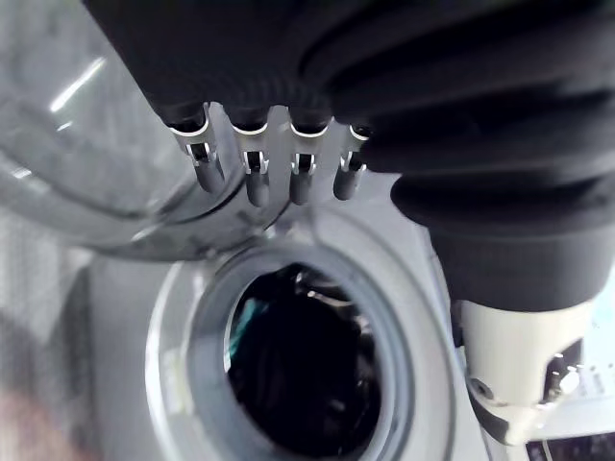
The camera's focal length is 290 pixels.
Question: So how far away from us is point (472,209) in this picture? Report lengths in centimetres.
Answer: Around 6.3 cm.

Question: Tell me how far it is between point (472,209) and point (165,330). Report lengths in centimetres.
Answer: About 51.0 cm apart.

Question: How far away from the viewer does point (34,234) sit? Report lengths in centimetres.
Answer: 54.2 cm or so.

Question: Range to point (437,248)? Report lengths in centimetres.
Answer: Roughly 7.7 cm from the viewpoint.

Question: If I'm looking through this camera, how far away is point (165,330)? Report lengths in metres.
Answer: Point (165,330) sits about 0.466 m away.

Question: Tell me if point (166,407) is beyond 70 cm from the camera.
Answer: no

